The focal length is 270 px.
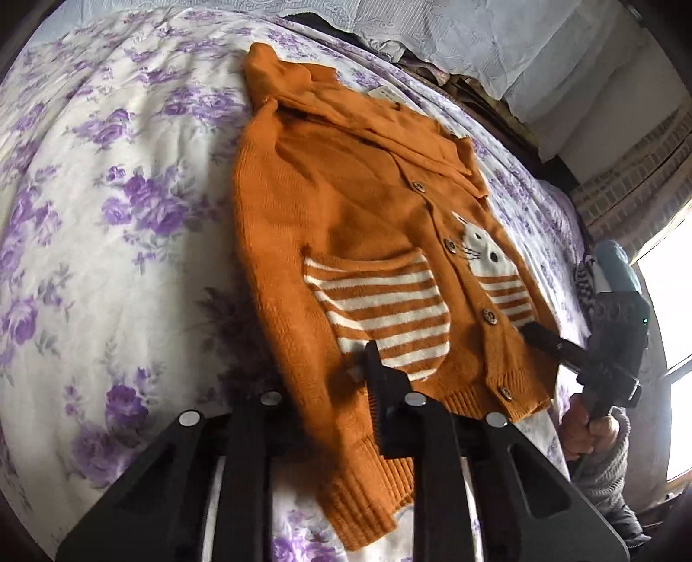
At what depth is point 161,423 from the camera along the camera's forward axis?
0.213ft

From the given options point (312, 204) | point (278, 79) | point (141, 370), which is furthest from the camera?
point (278, 79)

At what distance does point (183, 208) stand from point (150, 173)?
3.1 cm

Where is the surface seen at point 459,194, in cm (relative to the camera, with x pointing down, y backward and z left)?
(-9.9, -26.3, -13.0)

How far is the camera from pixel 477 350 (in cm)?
14.6

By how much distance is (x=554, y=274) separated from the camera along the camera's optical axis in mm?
362

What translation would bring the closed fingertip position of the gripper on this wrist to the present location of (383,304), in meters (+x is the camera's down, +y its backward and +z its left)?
(-0.024, -0.005, -0.021)

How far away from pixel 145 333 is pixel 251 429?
0.05 metres

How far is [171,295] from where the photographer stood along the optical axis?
0.280ft

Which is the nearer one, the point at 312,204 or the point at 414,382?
the point at 414,382

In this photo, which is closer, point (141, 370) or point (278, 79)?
point (141, 370)

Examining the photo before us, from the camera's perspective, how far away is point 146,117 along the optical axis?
0.365ft

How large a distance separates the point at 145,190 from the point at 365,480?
155mm

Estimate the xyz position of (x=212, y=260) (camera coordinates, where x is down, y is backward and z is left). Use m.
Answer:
(-0.010, -0.100, 0.054)

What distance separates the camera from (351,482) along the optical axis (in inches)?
3.01

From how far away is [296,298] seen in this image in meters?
0.11

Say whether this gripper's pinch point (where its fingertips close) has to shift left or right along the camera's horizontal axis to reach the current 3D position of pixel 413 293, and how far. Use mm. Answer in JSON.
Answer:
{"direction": "right", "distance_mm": 40}

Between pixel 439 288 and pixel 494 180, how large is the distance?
0.38 metres

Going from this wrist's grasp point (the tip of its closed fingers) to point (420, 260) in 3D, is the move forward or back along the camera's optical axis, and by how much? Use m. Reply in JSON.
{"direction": "forward", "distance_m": 0.031}

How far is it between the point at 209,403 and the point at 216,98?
0.20 meters

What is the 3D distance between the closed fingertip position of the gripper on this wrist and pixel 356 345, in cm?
1.9

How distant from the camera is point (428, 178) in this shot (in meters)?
0.24

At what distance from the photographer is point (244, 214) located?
10.4 centimetres

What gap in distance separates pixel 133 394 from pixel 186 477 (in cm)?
3.9

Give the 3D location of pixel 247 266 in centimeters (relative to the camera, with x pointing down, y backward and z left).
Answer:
(-0.7, -9.6, 3.6)

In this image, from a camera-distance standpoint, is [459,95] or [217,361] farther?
[459,95]

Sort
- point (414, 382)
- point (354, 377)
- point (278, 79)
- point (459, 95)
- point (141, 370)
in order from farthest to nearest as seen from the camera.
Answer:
point (459, 95)
point (278, 79)
point (414, 382)
point (354, 377)
point (141, 370)
